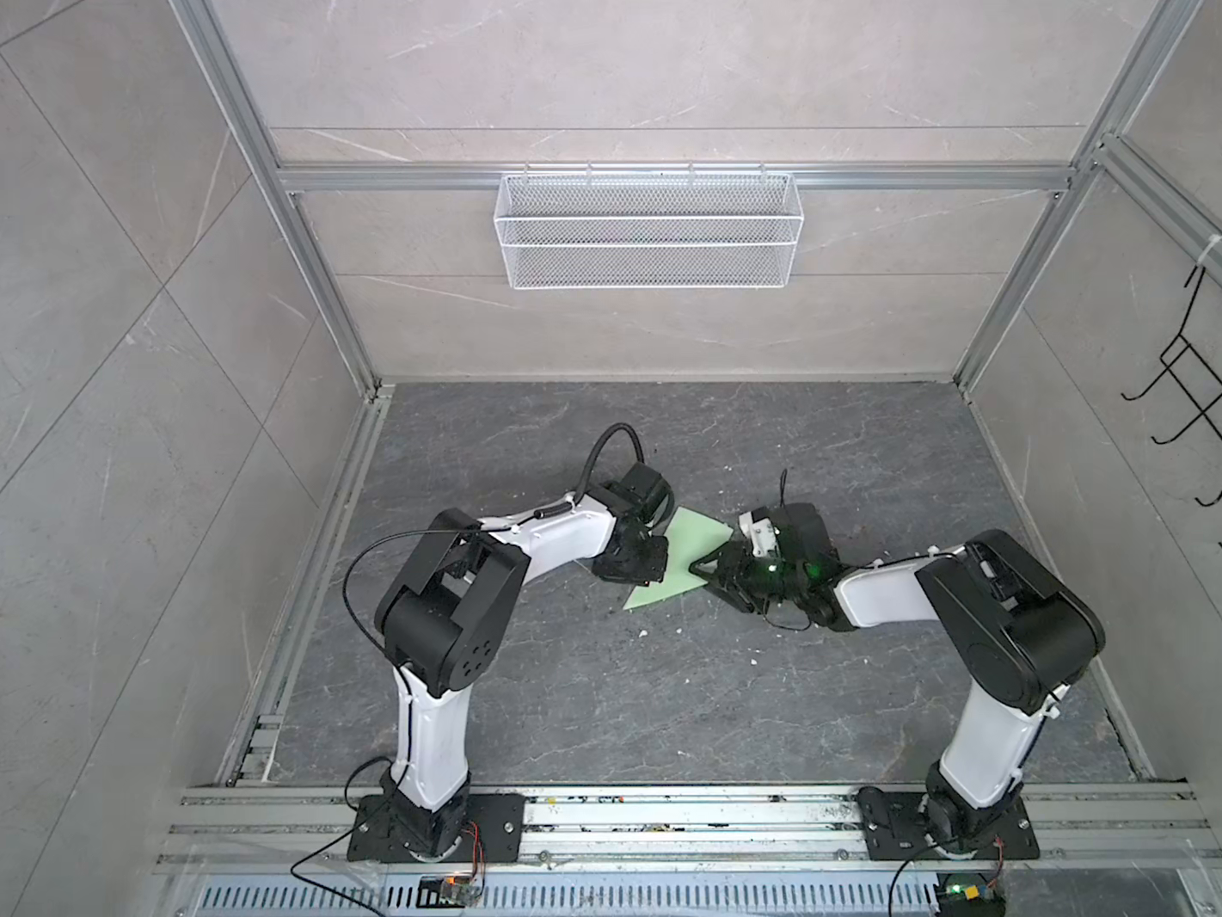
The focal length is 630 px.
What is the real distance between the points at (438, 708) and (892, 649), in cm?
64.4
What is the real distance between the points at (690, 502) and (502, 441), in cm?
36.2
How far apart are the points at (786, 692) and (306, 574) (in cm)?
77.4
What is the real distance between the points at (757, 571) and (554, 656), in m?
0.31
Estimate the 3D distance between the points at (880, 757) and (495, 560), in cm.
59.9
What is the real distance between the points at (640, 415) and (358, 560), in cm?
73.2
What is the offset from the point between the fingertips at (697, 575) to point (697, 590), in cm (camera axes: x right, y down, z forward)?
0.0, 2.3, 0.2
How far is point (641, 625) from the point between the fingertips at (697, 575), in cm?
11.2
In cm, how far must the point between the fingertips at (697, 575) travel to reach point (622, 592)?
11.7
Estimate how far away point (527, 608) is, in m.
0.93
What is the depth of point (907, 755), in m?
0.81
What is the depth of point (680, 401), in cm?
120.4
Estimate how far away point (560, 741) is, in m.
0.82
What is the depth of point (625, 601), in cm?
93.6
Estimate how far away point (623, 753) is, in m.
0.81
